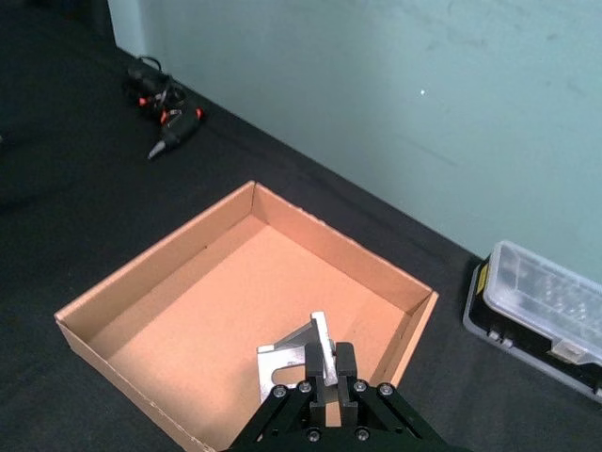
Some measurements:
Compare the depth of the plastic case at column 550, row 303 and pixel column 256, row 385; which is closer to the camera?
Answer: I'd say pixel column 256, row 385.
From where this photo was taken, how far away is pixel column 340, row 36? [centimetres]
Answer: It's 65.8 centimetres away.
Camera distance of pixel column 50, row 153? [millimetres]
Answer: Roughly 382 millimetres from the viewpoint.
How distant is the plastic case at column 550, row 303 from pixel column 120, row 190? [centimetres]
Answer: Looks like 41.3 centimetres.
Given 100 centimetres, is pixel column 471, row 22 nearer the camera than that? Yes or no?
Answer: yes
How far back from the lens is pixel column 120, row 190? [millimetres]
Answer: It's 369 millimetres away.
